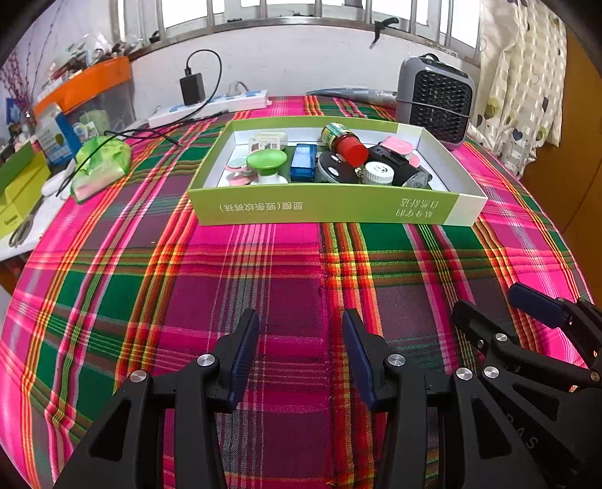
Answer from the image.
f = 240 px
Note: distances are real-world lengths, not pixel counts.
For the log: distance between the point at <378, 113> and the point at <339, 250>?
approx 36.5 cm

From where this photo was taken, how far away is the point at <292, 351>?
Somewhere near 11.2 cm.

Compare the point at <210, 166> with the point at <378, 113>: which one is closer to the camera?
The closer one is the point at <210, 166>.

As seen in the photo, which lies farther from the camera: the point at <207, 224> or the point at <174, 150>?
Looks like the point at <174, 150>.

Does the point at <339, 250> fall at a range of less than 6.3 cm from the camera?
no

